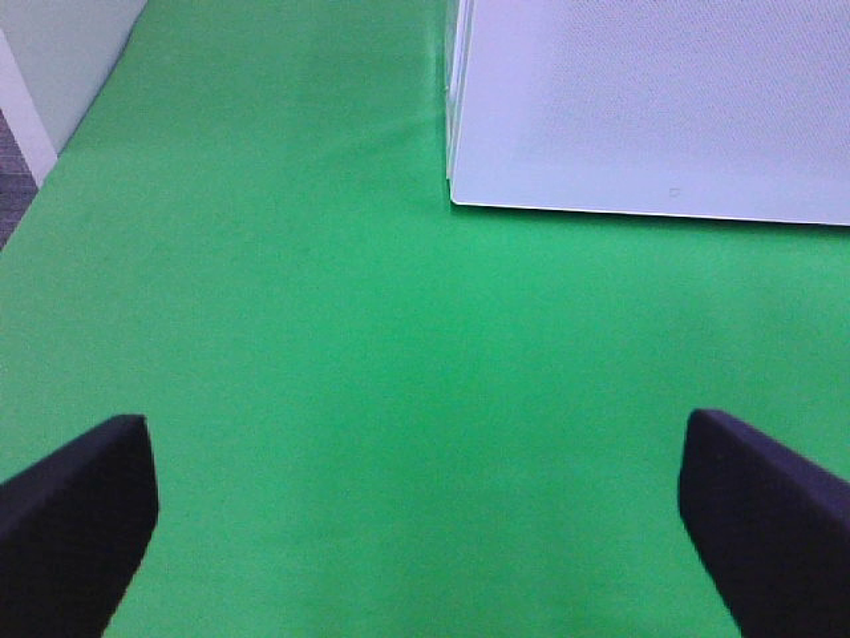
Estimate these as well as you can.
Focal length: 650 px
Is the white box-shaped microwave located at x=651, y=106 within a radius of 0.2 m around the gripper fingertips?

no

